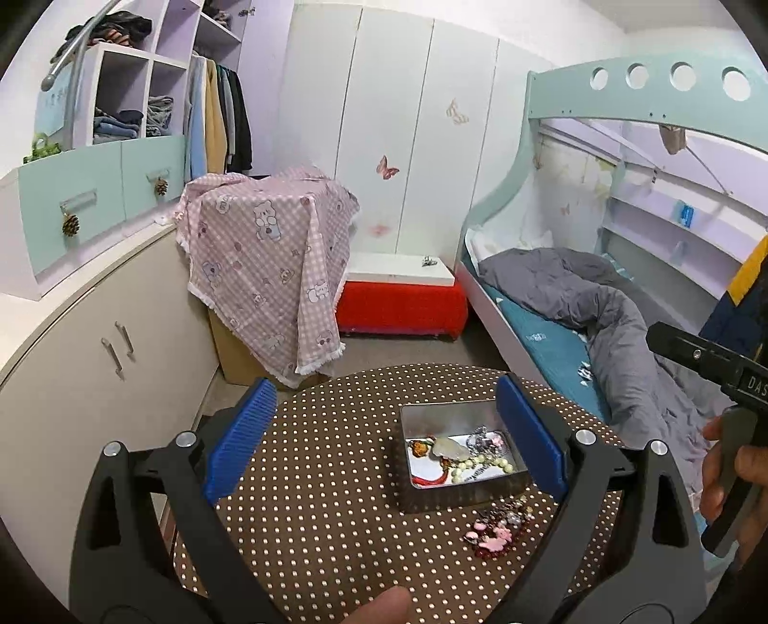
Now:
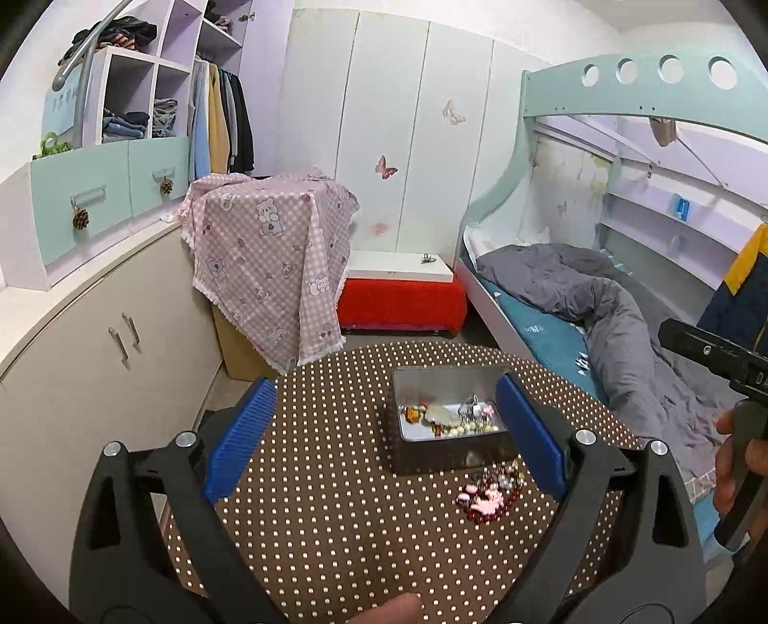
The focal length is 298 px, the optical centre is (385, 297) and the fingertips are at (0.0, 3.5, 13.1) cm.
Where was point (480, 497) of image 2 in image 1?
[488, 535]
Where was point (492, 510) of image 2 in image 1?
[500, 546]
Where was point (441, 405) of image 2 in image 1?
[449, 436]
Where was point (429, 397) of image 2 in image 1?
[437, 427]
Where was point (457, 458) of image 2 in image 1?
[465, 493]
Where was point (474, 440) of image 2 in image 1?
[485, 482]
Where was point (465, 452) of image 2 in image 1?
[473, 488]
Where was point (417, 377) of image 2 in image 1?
[425, 408]
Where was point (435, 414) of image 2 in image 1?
[443, 448]
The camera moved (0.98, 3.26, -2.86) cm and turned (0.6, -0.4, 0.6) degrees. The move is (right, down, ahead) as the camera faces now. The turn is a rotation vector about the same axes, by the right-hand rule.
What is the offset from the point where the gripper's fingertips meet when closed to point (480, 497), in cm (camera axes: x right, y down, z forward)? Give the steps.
Match in image 1: (488, 535)
Lens distortion: too large to triangulate
Estimated depth ≈ 22.5 cm
Right of the camera ≈ 9.0 cm
Down from the camera ≈ 19.1 cm
From the fingertips = (right, down, depth) - fingertips = (9.0, 19.1, 22.5) - (0.0, 3.5, 13.1) = (9.0, 15.6, 9.4) cm
Between the fingers? no
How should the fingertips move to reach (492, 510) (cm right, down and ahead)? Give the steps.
Match in image 1: (500, 546)
Lens distortion: too large to triangulate
Estimated depth ≈ 21.3 cm
Right of the camera ≈ 10.1 cm
Down from the camera ≈ 20.1 cm
From the fingertips = (right, down, depth) - fingertips = (10.1, 20.1, 21.3) - (0.0, 3.5, 13.1) = (10.1, 16.6, 8.2) cm
Between the fingers? no
